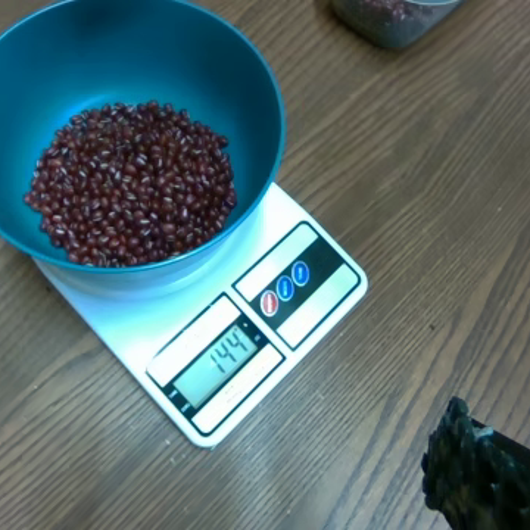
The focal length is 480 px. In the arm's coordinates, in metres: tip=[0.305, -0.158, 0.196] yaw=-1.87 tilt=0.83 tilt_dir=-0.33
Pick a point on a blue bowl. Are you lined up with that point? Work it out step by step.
Blue bowl: at (97, 52)
Going straight down, the gripper lands at: (198, 446)
Error right in the image: about -0.067 m
Error up in the image: about 0.225 m
Image right, in the arm's axes = (cos(yaw), sin(yaw)) = (cos(-1.87), sin(-1.87)) = (-0.295, -0.956)
Image up, in the arm's axes = (-sin(yaw), cos(yaw)) = (0.956, -0.295)
Move = error right * image right + error up * image up = -0.067 * (-0.295, -0.956) + 0.225 * (0.956, -0.295) = (0.235, -0.002) m
Goal = tip + move = (0.305, -0.158) + (0.235, -0.002) = (0.540, -0.160) m
Length of the move = sqrt(0.235^2 + (-0.002)^2) = 0.235 m
Lined up (within 0.02 m)? 0.235 >= 0.02, so no
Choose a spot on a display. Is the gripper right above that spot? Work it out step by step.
Display: at (225, 355)
Going straight down, the gripper lands at: (198, 446)
Error right in the image: about 0.015 m
Error up in the image: about 0.052 m
Image right, in the arm's axes = (cos(yaw), sin(yaw)) = (cos(-1.87), sin(-1.87)) = (-0.295, -0.956)
Image up, in the arm's axes = (-sin(yaw), cos(yaw)) = (0.956, -0.295)
Move = error right * image right + error up * image up = 0.015 * (-0.295, -0.956) + 0.052 * (0.956, -0.295) = (0.045, -0.030) m
Goal = tip + move = (0.305, -0.158) + (0.045, -0.030) = (0.350, -0.188) m
Length of the move = sqrt(0.045^2 + (-0.030)^2) = 0.054 m
Lined up (within 0.02 m)? 0.054 >= 0.02, so no
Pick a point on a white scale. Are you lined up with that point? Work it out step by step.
White scale: at (208, 333)
Going straight down, the gripper lands at: (198, 446)
Error right in the image: about 0.004 m
Error up in the image: about 0.064 m
Image right, in the arm's axes = (cos(yaw), sin(yaw)) = (cos(-1.87), sin(-1.87)) = (-0.295, -0.956)
Image up, in the arm's axes = (-sin(yaw), cos(yaw)) = (0.956, -0.295)
Move = error right * image right + error up * image up = 0.004 * (-0.295, -0.956) + 0.064 * (0.956, -0.295) = (0.060, -0.023) m
Goal = tip + move = (0.305, -0.158) + (0.060, -0.023) = (0.365, -0.181) m
Length of the move = sqrt(0.060^2 + (-0.023)^2) = 0.064 m
Lined up (within 0.02 m)? 0.064 >= 0.02, so no
